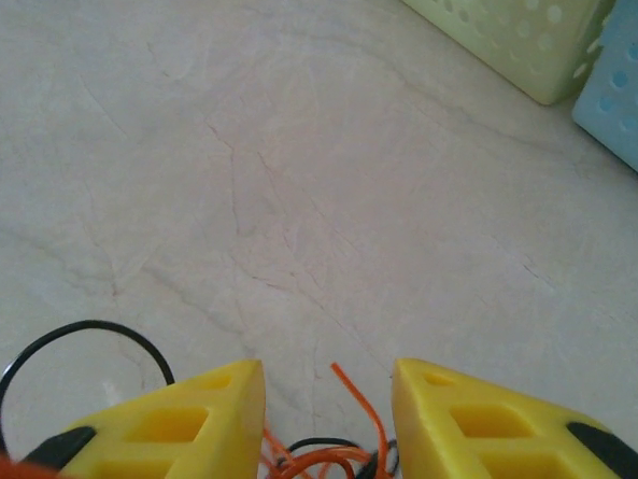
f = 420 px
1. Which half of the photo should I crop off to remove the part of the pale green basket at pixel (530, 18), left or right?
right
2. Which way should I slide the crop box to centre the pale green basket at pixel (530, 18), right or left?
right
